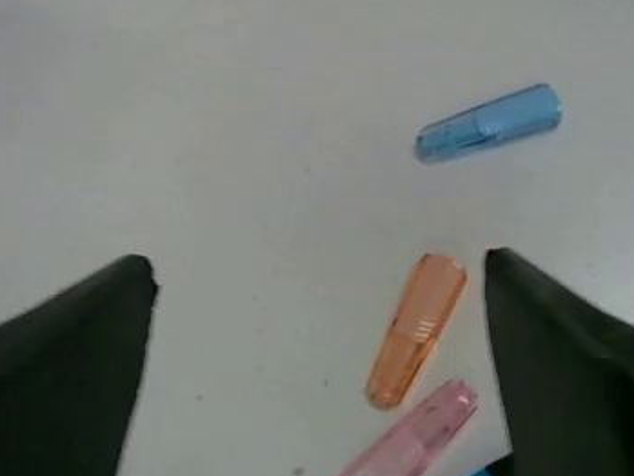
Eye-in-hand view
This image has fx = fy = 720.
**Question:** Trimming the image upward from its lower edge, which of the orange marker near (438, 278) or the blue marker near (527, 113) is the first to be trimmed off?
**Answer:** The orange marker

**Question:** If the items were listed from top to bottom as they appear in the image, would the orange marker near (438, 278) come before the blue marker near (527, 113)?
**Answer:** No

